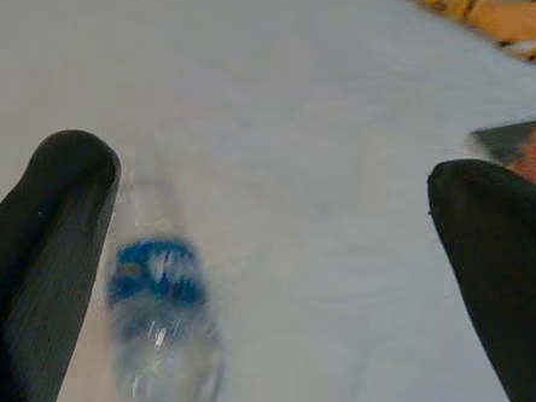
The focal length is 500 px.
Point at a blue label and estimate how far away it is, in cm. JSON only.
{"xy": [163, 271], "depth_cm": 28.9}
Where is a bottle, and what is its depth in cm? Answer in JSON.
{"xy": [168, 350], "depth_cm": 28.3}
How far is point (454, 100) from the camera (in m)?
0.499
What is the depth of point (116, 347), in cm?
28.2
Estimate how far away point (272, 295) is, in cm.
32.9
